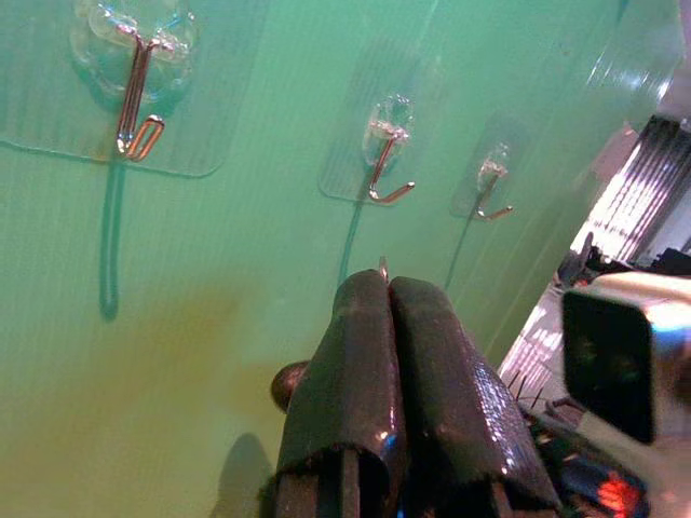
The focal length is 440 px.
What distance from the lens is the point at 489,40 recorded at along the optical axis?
17.8 centimetres

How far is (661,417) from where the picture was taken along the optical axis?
118 mm

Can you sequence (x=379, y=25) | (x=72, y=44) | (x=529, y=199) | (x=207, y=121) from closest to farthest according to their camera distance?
(x=72, y=44)
(x=207, y=121)
(x=379, y=25)
(x=529, y=199)

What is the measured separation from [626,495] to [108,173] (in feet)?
0.524

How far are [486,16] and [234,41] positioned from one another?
11.0cm

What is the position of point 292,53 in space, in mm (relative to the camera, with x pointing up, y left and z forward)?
(58, 16, 121)

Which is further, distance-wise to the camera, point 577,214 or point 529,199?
point 577,214

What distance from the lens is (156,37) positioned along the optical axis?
0.096 meters

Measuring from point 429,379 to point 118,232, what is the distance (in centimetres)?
8.9

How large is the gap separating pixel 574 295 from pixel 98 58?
15.0 cm

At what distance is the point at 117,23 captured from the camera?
3.53 inches

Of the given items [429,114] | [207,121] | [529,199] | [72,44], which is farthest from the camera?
[529,199]

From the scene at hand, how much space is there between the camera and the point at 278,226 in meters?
0.149

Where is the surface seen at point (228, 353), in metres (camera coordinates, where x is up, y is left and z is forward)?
(-0.034, 0.045, 0.162)

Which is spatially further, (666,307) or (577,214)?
(577,214)

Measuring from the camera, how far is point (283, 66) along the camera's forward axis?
121mm

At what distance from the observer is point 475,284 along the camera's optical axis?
0.300 meters

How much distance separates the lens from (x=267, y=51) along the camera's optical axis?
0.115m

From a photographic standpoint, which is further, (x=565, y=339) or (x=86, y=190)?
(x=565, y=339)

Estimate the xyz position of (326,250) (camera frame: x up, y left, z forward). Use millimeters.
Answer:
(4, 9, 173)

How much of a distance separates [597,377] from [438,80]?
0.118m

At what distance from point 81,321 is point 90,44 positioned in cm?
6.9

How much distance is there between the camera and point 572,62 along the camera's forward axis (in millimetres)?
236
